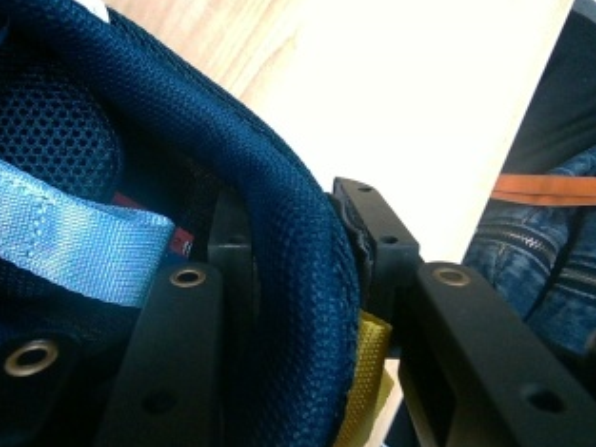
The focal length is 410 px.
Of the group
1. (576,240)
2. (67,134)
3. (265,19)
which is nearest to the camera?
(67,134)

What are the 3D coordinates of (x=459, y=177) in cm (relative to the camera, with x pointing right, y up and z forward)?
(7.9, 2.2, 20.9)

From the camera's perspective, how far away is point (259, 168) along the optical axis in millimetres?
89

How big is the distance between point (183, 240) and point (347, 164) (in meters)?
0.100

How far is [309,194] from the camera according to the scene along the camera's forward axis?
86 millimetres

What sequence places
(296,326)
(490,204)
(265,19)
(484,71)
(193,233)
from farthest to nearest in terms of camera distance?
(490,204)
(484,71)
(265,19)
(193,233)
(296,326)

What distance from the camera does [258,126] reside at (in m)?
0.094

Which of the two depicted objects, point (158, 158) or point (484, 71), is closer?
point (158, 158)

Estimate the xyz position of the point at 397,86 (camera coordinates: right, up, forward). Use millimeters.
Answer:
(47, 66, 202)

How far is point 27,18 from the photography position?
82 mm

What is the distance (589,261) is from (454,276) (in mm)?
194

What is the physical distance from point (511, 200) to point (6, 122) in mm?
271

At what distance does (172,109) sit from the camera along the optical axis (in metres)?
0.088

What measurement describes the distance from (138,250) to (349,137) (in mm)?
123

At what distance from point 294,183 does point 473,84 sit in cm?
16.6

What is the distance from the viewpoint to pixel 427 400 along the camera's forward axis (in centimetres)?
7.6

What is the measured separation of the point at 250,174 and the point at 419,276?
0.041m

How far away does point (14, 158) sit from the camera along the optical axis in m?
0.095

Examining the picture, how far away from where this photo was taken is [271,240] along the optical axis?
3.20 inches

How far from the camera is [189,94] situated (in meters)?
0.088

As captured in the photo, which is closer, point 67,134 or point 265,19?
point 67,134

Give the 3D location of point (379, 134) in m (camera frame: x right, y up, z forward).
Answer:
(0.038, 0.042, 0.199)
